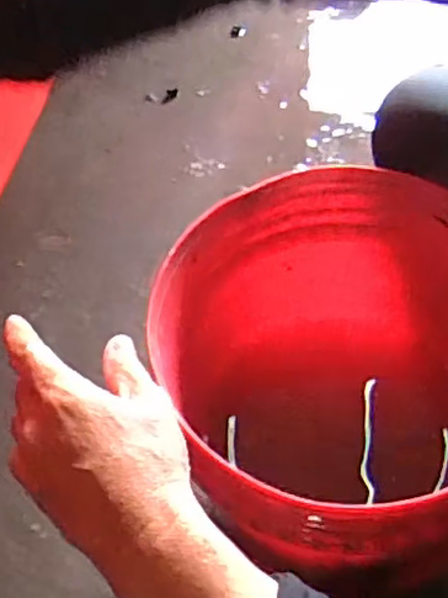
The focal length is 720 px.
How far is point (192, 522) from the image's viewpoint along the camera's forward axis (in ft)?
1.089

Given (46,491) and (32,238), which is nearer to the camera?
(46,491)

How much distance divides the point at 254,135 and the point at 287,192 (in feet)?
1.862

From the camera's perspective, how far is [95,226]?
3.595ft

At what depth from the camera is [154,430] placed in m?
0.361

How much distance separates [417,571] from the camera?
2.004ft

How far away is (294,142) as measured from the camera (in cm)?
119.9

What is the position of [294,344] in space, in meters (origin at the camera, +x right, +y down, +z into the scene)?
(0.079, 0.051, 0.803)

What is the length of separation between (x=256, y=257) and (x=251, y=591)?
0.410 meters

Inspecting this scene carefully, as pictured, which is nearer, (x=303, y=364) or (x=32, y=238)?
(x=303, y=364)

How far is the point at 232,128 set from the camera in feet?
3.832

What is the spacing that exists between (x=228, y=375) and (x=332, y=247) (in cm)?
20.9

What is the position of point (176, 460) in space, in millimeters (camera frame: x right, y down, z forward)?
(-23, 80, 357)

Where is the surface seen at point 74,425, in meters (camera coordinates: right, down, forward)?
(-0.073, 0.062, 0.354)

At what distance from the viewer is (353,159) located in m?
1.171

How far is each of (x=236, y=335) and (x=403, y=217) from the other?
225 mm

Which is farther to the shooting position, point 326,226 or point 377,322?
point 377,322

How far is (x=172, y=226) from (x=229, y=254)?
0.480 metres

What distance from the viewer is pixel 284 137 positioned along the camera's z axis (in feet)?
3.910

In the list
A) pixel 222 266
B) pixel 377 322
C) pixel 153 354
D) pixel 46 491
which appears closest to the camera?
pixel 46 491

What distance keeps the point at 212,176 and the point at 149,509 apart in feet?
2.900

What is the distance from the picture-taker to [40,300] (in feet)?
3.416

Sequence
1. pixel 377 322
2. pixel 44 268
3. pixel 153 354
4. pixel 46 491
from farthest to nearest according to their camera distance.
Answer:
pixel 44 268, pixel 377 322, pixel 153 354, pixel 46 491
